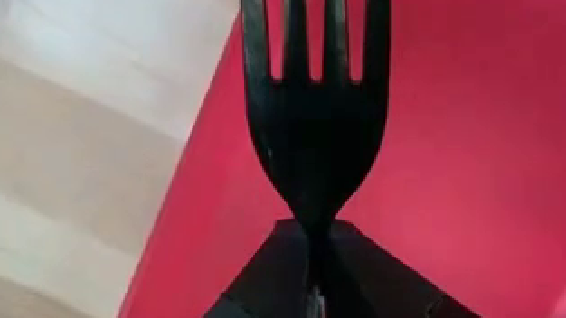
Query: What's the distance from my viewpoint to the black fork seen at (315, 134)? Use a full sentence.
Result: Along the camera's viewing axis, the black fork seen at (315, 134) is 0.100 meters out.
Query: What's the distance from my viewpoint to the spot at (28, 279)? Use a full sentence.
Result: Along the camera's viewing axis, the spot at (28, 279) is 0.203 meters out.
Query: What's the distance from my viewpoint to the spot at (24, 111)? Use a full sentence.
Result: Along the camera's viewing axis, the spot at (24, 111) is 0.184 meters out.
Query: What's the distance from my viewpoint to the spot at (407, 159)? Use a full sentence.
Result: Along the camera's viewing axis, the spot at (407, 159) is 0.177 meters out.
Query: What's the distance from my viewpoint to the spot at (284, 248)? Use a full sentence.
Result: Along the camera's viewing axis, the spot at (284, 248) is 0.092 meters out.
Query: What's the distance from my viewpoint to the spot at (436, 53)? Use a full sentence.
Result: Along the camera's viewing axis, the spot at (436, 53) is 0.167 meters out.
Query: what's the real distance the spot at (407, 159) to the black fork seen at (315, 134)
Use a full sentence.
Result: A straight line from the spot at (407, 159) to the black fork seen at (315, 134) would be 0.083 meters long.
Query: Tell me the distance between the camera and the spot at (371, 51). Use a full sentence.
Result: Seen from the camera, the spot at (371, 51) lies at a depth of 0.099 meters.
